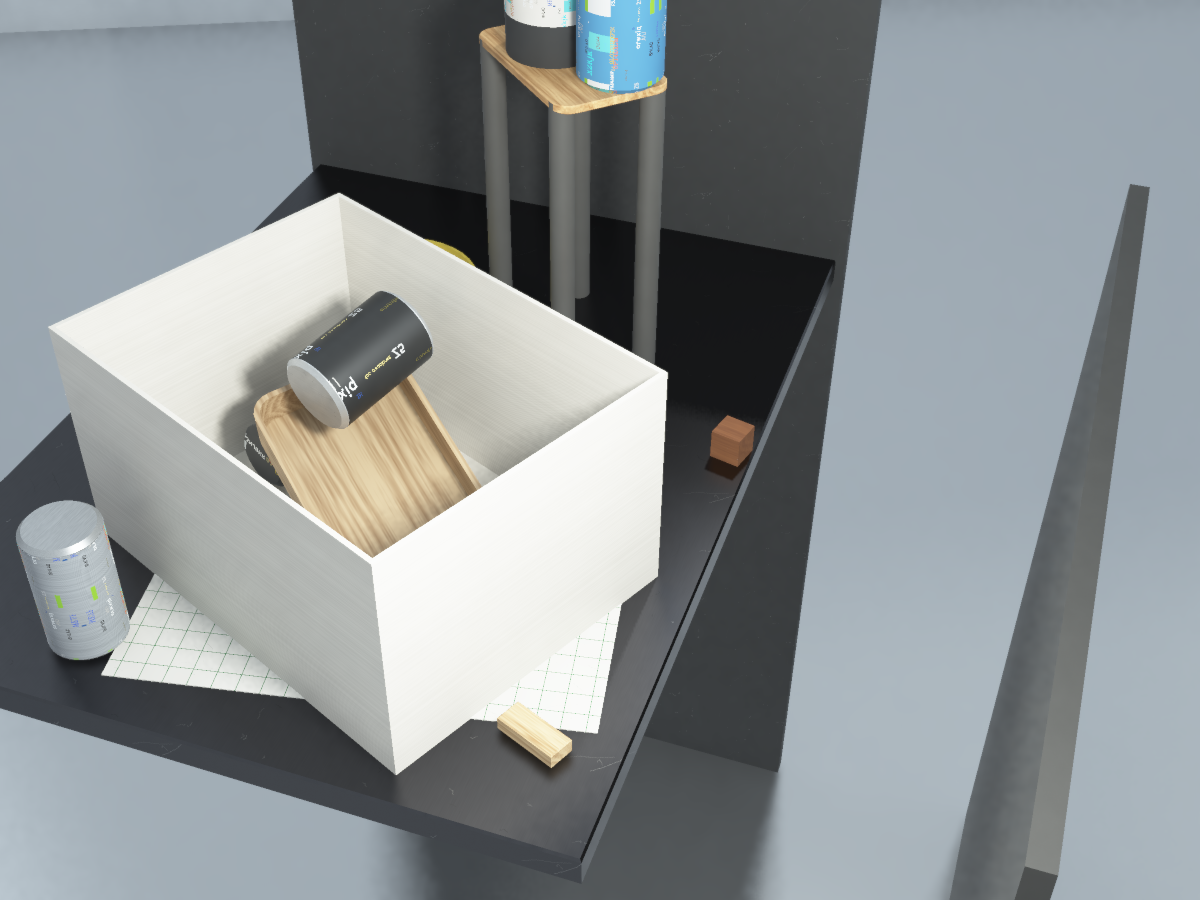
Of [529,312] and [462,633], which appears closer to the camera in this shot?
[462,633]

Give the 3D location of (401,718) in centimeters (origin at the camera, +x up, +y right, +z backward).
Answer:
(-19.9, -14.7, -112.9)

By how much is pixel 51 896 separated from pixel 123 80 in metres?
2.581

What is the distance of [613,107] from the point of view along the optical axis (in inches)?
67.15

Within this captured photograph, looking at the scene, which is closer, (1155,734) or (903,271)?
(1155,734)

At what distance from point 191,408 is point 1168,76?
3.515 meters

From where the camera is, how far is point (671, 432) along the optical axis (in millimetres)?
1484

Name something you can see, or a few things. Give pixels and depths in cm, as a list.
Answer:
- block (534, 734): 117.0 cm

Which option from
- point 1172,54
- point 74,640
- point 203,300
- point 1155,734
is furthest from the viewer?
point 1172,54

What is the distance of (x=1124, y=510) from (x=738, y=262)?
135.2 centimetres

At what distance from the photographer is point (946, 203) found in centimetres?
361.5

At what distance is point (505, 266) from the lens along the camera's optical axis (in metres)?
1.589

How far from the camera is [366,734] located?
1.161 m

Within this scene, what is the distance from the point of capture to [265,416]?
1.348 meters

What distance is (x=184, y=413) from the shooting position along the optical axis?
137.4 cm

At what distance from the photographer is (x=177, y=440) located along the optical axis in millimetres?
1151

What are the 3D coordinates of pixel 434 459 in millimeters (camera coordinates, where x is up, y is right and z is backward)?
(-8, -146, -1351)

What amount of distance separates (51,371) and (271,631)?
2068 millimetres
